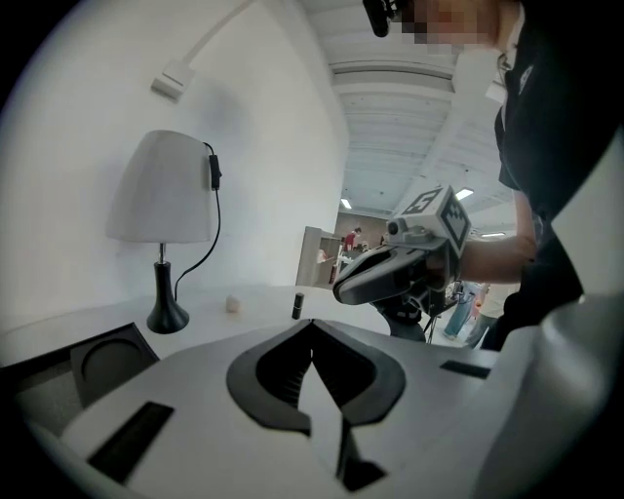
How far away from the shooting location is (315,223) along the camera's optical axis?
1295 mm

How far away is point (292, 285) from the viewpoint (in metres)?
1.107

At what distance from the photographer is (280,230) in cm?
81.8

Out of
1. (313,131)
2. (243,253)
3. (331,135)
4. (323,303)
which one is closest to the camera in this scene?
(323,303)

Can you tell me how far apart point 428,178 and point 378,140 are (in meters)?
1.315

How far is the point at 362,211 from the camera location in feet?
14.203

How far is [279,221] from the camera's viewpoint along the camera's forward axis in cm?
79.1

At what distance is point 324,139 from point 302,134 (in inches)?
16.05

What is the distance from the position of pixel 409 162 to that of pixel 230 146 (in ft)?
9.752

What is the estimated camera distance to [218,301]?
14.77 inches

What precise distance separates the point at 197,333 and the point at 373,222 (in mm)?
4621

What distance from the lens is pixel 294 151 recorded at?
0.766 metres

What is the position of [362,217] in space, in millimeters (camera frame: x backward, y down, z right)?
(-4315, -949, 1557)

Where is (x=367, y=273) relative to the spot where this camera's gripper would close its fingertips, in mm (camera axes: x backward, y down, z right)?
(-36, -28, 50)

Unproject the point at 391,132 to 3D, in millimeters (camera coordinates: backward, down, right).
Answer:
(-1618, -1672, 1144)

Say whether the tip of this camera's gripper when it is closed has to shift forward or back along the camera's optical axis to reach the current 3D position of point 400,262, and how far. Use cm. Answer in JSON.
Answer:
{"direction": "forward", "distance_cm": 2.6}

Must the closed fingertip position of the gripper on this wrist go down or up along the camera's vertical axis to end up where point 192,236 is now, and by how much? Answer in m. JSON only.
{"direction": "up", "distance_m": 0.072}

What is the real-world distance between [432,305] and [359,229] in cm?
413.1

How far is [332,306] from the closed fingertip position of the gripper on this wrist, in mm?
425

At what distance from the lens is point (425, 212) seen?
13.8 cm

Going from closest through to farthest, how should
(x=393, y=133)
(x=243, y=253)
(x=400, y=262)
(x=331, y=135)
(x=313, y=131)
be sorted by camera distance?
(x=400, y=262) → (x=243, y=253) → (x=313, y=131) → (x=331, y=135) → (x=393, y=133)

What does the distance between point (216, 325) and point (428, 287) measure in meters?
0.406

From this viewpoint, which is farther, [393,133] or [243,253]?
[393,133]

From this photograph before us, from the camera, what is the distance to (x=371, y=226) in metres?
4.224

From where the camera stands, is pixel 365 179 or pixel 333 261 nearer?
pixel 333 261

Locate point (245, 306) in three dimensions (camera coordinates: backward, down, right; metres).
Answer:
(-0.391, 0.169, -0.192)

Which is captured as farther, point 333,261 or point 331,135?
point 333,261
